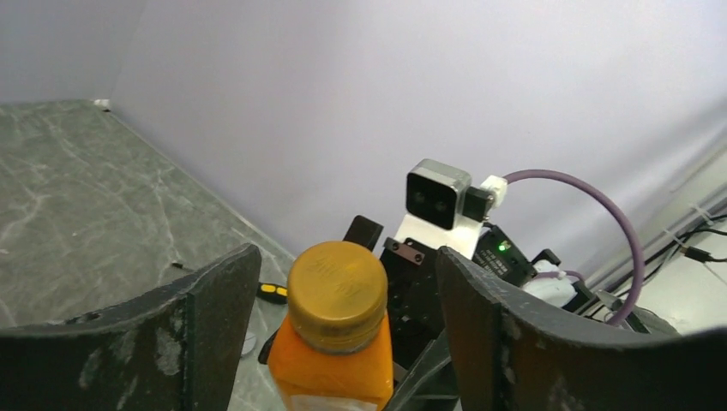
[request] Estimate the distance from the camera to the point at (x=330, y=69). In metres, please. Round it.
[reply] 0.68
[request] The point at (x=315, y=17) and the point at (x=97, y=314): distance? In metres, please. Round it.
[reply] 0.68
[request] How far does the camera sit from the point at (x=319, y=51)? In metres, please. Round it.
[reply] 0.67
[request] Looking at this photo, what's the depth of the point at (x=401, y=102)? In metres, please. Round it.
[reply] 0.67
